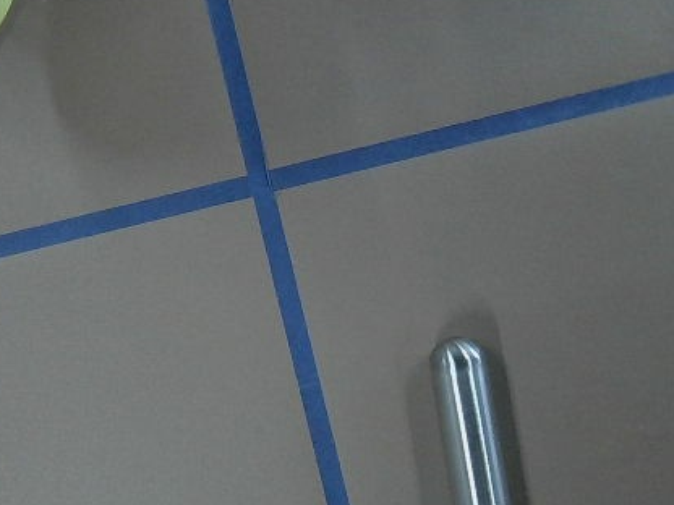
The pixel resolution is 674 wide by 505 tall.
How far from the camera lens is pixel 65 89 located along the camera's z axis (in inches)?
12.98

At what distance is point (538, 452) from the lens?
340 mm

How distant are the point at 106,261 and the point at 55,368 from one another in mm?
53

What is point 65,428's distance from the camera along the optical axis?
0.329 meters

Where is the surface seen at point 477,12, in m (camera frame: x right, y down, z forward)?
(0.060, -0.104, 0.339)

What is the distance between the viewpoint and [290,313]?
0.334m

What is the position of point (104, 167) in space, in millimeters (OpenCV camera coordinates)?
(-103, -38, 330)

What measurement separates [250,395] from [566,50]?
0.205m

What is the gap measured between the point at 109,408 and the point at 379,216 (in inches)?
5.86

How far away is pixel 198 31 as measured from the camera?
13.09 inches

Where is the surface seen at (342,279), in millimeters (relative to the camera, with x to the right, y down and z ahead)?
(2, 12, 335)

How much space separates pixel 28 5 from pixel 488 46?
7.92 inches

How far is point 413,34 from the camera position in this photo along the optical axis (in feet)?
1.106

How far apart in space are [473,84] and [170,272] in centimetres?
15.6

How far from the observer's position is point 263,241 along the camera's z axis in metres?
0.334

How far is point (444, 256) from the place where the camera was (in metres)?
0.338

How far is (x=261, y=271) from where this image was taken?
33.4 cm

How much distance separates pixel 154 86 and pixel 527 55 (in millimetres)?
163
